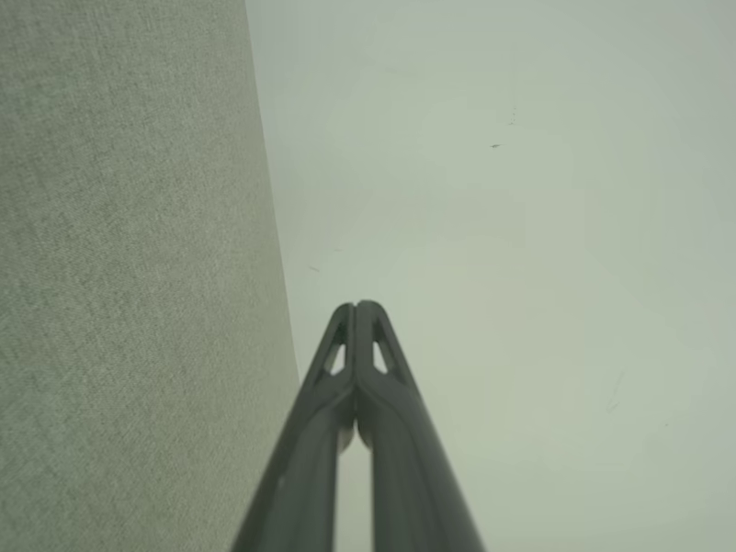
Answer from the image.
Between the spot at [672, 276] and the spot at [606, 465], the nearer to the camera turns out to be the spot at [672, 276].
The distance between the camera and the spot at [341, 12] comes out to 0.45m.
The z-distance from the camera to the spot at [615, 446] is 0.59m.
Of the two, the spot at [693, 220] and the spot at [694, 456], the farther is the spot at [694, 456].
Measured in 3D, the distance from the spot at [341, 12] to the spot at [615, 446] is 0.62m.
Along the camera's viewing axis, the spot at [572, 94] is 0.46m out.
